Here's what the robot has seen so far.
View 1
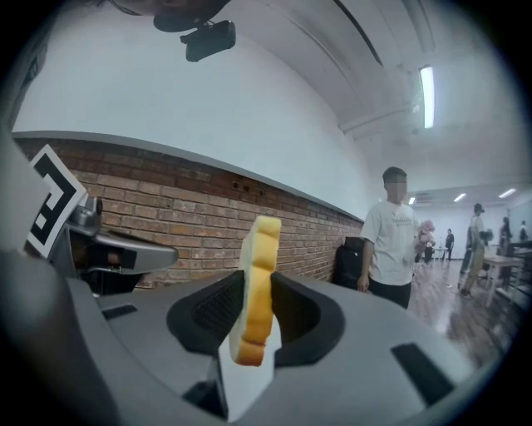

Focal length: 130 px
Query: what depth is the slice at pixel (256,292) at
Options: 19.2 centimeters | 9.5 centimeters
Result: 9.5 centimeters
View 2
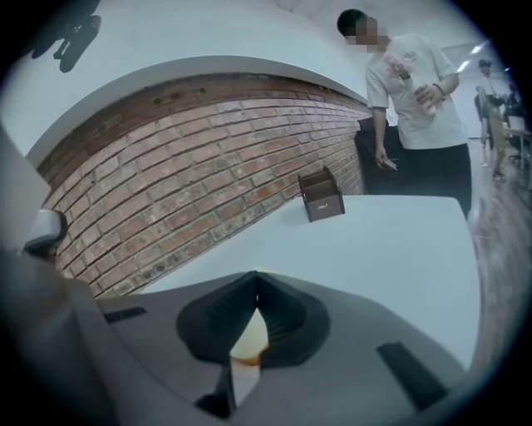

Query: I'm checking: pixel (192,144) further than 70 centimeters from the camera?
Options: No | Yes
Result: No
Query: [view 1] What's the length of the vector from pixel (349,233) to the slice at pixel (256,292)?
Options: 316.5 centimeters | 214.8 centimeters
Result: 214.8 centimeters
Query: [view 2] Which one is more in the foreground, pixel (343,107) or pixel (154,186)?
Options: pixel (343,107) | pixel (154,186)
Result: pixel (154,186)
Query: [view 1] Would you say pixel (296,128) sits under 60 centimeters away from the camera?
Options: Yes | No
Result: No
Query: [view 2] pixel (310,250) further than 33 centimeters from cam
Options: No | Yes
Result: No
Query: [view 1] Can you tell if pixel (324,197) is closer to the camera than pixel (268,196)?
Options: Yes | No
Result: No
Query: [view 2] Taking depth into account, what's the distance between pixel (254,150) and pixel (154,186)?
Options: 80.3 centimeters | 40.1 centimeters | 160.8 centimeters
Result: 40.1 centimeters
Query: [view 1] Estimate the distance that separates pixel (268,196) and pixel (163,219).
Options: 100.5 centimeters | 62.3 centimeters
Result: 62.3 centimeters
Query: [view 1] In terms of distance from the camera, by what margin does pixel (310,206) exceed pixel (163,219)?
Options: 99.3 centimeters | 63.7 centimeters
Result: 63.7 centimeters
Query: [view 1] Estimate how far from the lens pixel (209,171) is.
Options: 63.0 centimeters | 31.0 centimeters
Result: 63.0 centimeters
